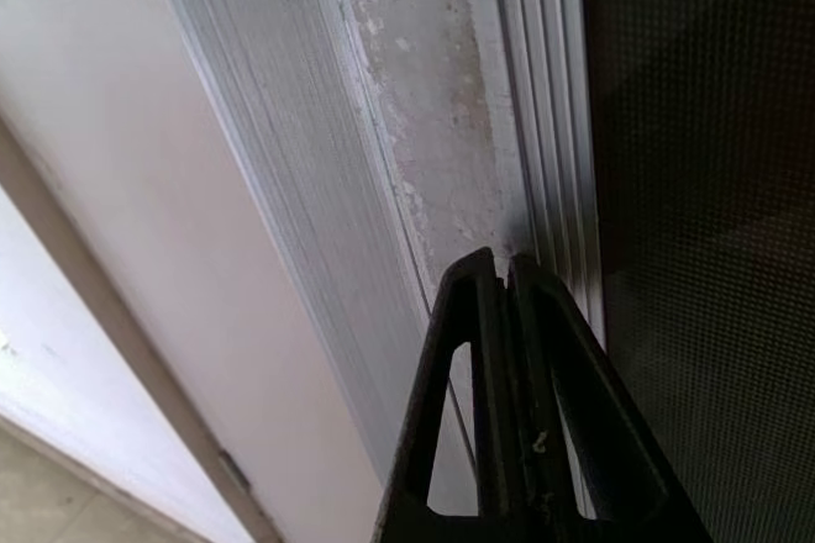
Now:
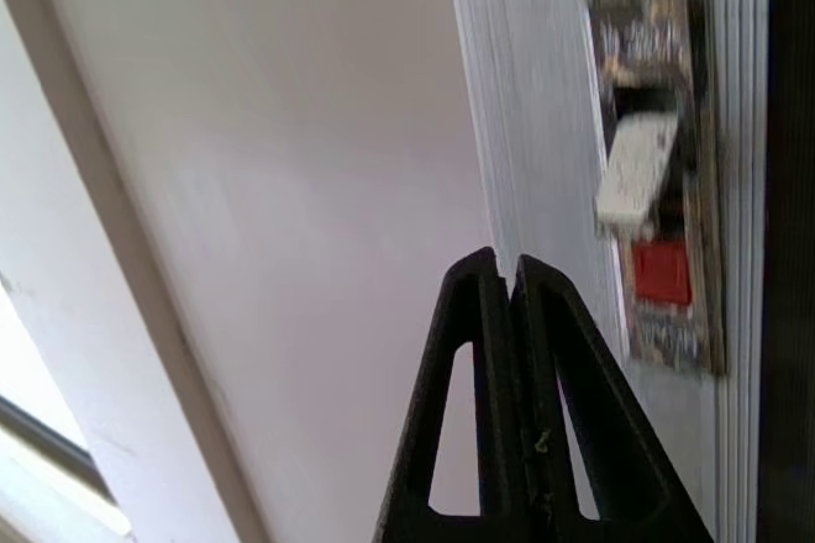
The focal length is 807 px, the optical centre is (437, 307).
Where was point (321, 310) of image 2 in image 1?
[116, 22]
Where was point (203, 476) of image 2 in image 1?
[49, 268]
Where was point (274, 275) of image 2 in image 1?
out of view
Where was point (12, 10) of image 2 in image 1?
out of view
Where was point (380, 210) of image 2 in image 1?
out of view
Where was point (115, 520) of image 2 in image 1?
out of view
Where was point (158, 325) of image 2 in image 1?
out of view
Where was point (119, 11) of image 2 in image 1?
out of view
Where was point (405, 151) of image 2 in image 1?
out of view
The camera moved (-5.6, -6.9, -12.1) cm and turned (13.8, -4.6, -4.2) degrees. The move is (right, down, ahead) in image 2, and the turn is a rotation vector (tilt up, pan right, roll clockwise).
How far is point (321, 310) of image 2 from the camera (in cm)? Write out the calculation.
Same point in image 1: (116, 22)
Lens distortion: small
With the camera's turn undone = (116, 22) rotated by (-13.8, 4.6, 4.2) degrees = (217, 213)
Parallax in x = 217 − 321 = -104 px
Pixels from centre = 217 − 437 = -220 px
Depth = (focal length × move right − pixels from centre × move ahead) ÷ parallax = (807 × (-5.6) − (-220) × (-12.1)) ÷ (-104) = (-4519.2 − 2662) ÷ (-104) = -7181.2 ÷ (-104) = 69.0 cm
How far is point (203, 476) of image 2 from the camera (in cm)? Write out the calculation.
Same point in image 1: (49, 268)
Lens distortion: small
With the camera's turn undone = (49, 268) rotated by (-13.8, 4.6, 4.2) degrees = (118, 437)
Parallax in x = 118 − 203 = -85 px
Pixels from centre = 118 − 437 = -319 px
Depth = (focal length × move right − pixels from centre × move ahead) ÷ parallax = (807 × (-5.6) − (-319) × (-12.1)) ÷ (-85) = (-4519.2 − 3859.9) ÷ (-85) = -8379.1 ÷ (-85) = 98.6 cm
